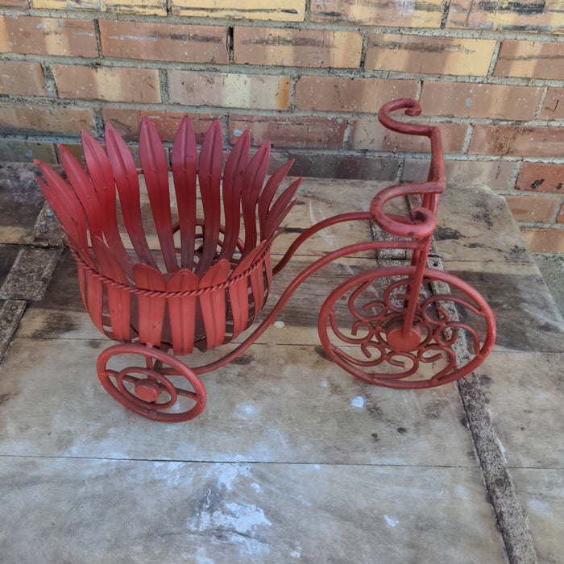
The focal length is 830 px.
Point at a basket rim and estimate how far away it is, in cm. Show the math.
Position in the image: (167, 293)
Opposite edges: (80, 267), (263, 263)
Apparent size = sqrt((263 - 80)^2 + (267 - 263)^2) = 183 px
True size: about 19.3 cm
Depth = focal length * true size / apparent size = 830 * 19.3 / 183 = 87.5 cm
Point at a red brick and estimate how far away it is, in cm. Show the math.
Position in the image: (164, 42)
Opposite edges: (100, 35), (227, 48)
Apparent size = sqrt((227 - 100)^2 + (48 - 35)^2) = 128 px
True size: about 18.9 cm
Depth = focal length * true size / apparent size = 830 * 18.9 / 128 = 122.6 cm
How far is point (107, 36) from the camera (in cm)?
122.5
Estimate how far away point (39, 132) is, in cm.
133.1
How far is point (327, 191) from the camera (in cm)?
131.0
